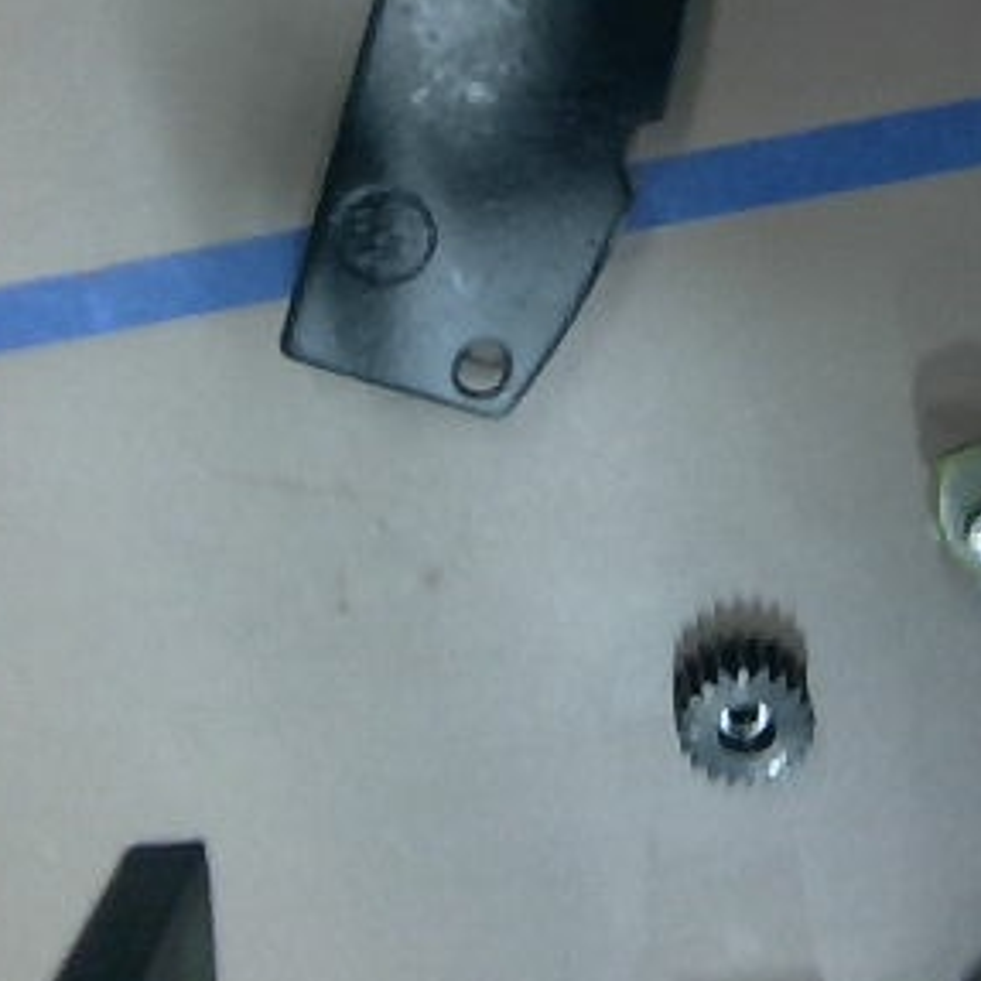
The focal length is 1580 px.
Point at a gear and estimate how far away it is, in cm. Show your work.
Position in the image: (746, 722)
Endpoints: (745, 630), (745, 781)
Size in the image = 781 − 630 = 151 px
Physical size ≈ 2.4 cm
Distance = focal length × physical size ÷ size in the image = 1580 × 2.4 ÷ 151 = 25.1 cm
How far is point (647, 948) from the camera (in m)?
0.269
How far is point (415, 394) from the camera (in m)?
0.227
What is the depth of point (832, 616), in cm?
24.8
